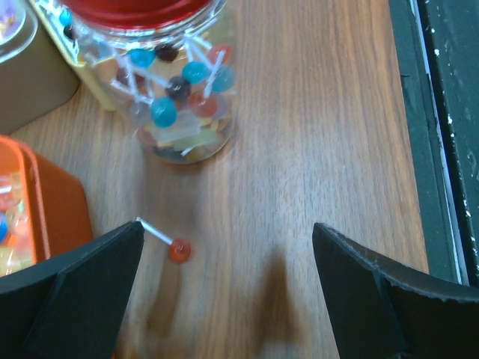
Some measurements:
How far forward of the tool tip is the red lid at (118, 14), along the tool axis (centimeters)? Digits only. 3.9
How far forward of the tool tip is the jar at (162, 57), along the tool axis (centimeters)? Digits only. 4.4
Am I to the right of the red lid at (118, 14), meaning I should slide left? (Y/N) Y
The jar at (162, 57) sits on which side of the fingers, left or right? left
